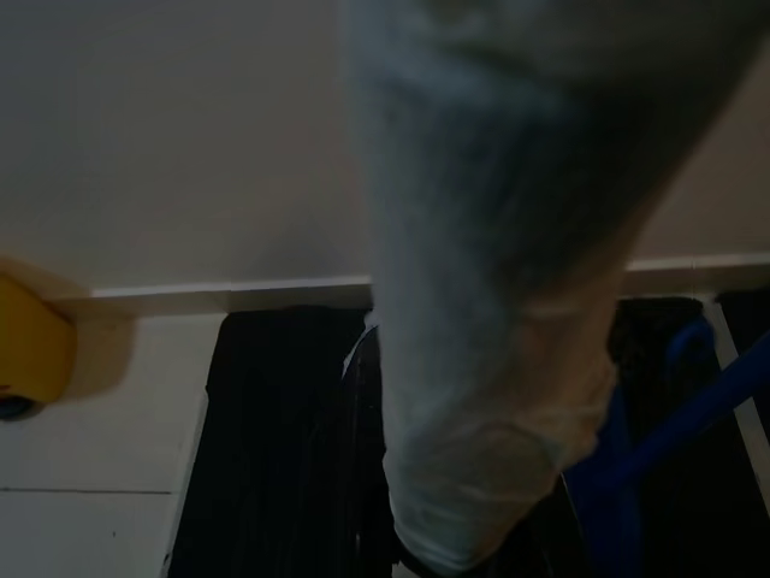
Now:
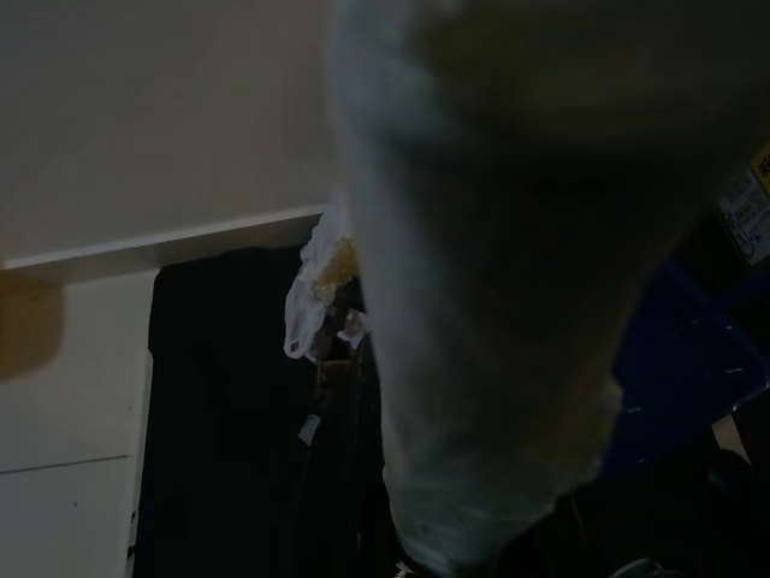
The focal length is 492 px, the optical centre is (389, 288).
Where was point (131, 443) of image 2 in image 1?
[176, 481]
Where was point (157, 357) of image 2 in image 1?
[212, 396]
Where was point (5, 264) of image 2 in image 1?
[91, 292]
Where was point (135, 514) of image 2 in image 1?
[168, 556]
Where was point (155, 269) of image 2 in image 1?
[224, 313]
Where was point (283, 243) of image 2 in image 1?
[347, 305]
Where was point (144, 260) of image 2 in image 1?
[215, 304]
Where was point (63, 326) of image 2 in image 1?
[131, 356]
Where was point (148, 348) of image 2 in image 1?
[206, 388]
